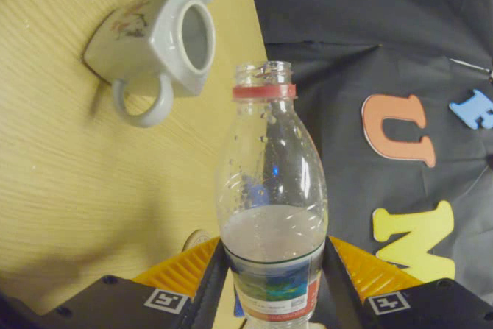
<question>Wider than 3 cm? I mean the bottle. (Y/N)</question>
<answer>Y</answer>
